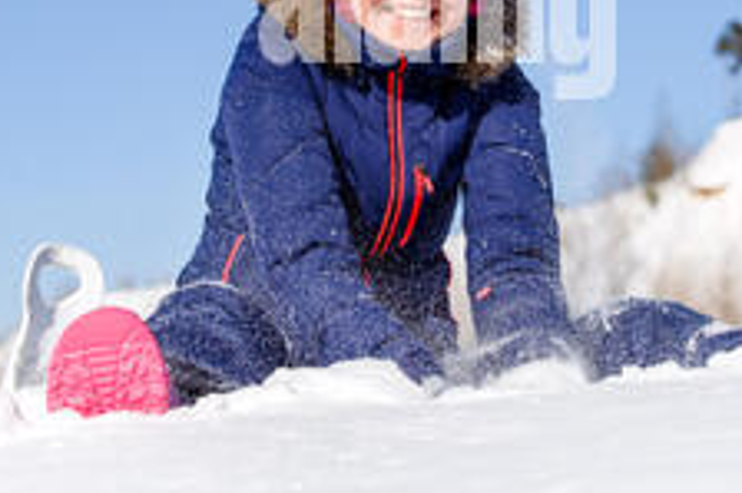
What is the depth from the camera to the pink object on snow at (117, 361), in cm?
204.5
